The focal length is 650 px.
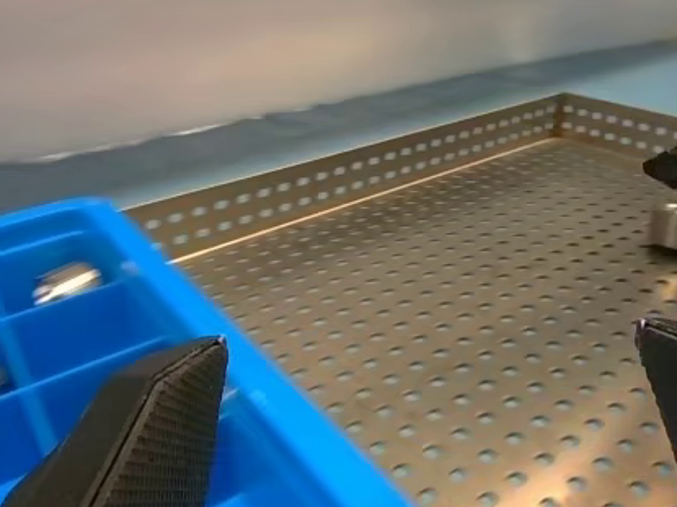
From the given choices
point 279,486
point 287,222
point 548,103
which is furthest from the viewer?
point 548,103

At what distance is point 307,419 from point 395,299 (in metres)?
0.182

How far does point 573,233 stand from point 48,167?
41.8 cm

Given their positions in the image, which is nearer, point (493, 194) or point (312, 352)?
point (312, 352)

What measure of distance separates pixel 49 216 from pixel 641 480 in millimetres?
271

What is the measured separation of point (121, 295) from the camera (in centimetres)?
27.3

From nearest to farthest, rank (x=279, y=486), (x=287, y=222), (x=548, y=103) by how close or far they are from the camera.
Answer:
(x=279, y=486) < (x=287, y=222) < (x=548, y=103)

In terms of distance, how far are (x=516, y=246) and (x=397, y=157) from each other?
13.6 cm

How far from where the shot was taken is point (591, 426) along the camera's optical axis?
0.857ft

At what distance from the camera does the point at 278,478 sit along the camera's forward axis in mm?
186

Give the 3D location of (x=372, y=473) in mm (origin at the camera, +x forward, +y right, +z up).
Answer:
(158, 9, -55)

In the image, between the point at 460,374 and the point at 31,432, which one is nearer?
the point at 31,432

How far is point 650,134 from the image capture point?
0.504 m

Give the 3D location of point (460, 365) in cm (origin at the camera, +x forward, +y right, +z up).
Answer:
(30.1, 5.8, -5.4)

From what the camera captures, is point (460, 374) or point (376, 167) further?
point (376, 167)

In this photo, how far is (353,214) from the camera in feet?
1.475

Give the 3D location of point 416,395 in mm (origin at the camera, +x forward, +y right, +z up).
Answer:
(285, 35, -64)

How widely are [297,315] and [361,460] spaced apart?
0.184 metres

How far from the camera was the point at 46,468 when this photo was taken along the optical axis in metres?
0.069

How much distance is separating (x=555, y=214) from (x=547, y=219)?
11 mm

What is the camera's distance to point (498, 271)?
1.219 feet

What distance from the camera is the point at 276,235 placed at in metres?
0.430

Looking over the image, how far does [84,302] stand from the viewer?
0.260 m
